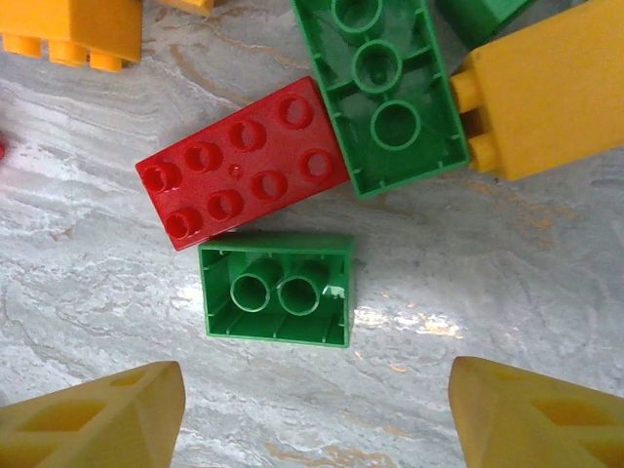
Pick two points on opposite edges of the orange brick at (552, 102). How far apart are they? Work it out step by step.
True span ≈ 3.1 cm
Opposite edges: (527, 27), (572, 160)
Span in pixels = sqrt((572 - 527)^2 + (160 - 27)^2) = 140 px
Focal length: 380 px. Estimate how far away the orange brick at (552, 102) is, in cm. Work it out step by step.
Depth = focal length * true span / span in pixels = 380 * 3.1 / 140 = 8.4 cm
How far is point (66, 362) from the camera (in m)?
0.174
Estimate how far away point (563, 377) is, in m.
0.130
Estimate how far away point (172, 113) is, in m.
0.136
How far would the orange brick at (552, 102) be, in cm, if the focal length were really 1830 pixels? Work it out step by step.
Depth = focal length * true span / span in pixels = 1830 * 3.1 / 140 = 40.5 cm
